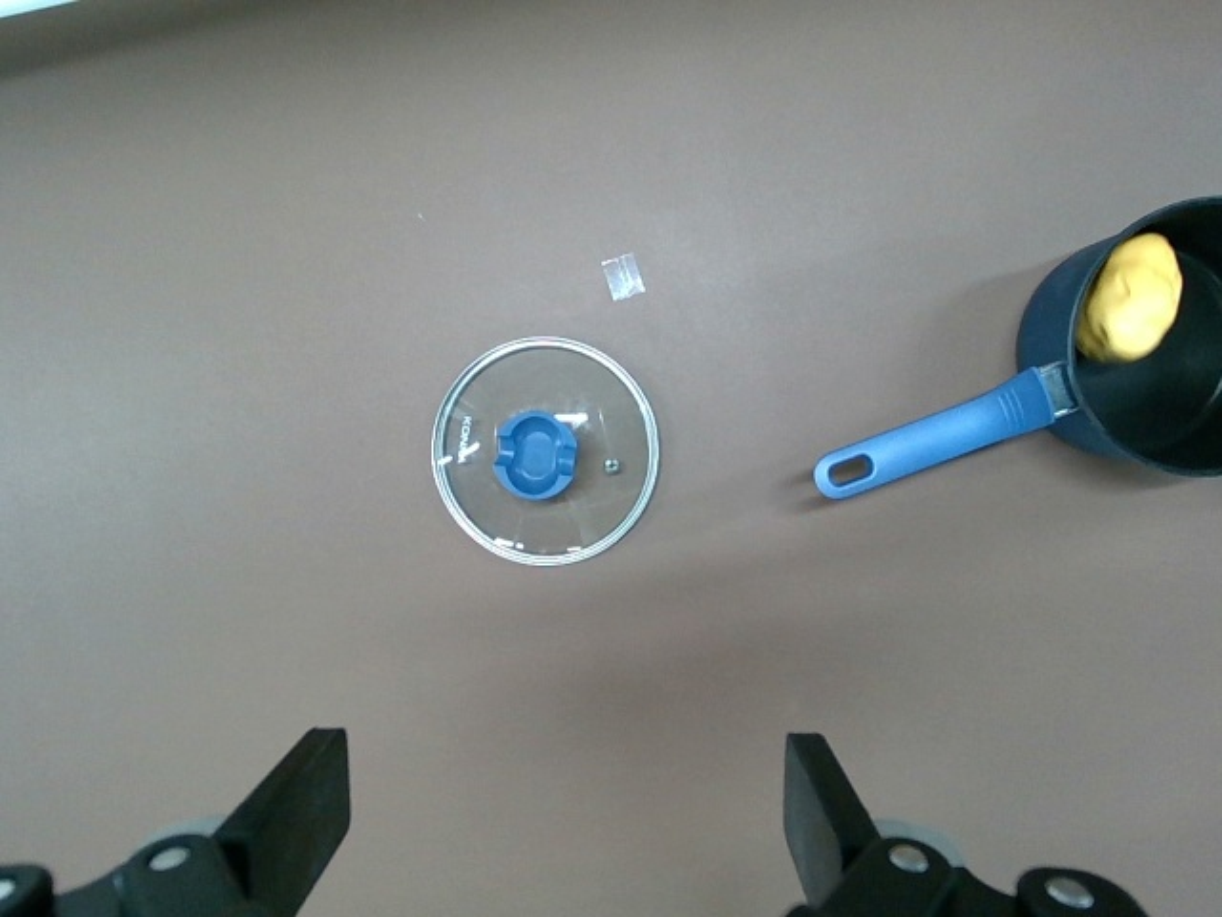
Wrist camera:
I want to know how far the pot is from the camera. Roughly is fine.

It's 52cm away.

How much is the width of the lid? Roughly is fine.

My estimate is 17cm.

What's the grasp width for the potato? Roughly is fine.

5cm

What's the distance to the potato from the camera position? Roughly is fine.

46cm or so.

